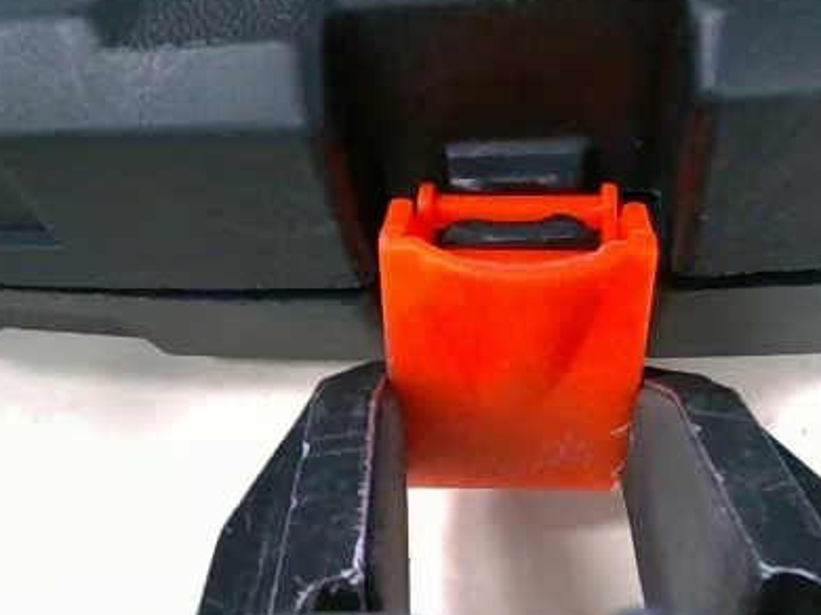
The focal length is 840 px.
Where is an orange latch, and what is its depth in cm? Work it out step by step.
Position in the image: (512, 329)
Endpoints: (386, 338), (645, 338)
Size in the image = 645 − 386 = 259 px
Actual size ≈ 2.8 cm
Distance = focal length × actual size / size in the image = 840 × 2.8 / 259 = 9.1 cm
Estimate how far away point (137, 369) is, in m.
0.13
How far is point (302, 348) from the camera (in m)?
0.12
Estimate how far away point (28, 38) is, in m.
0.08
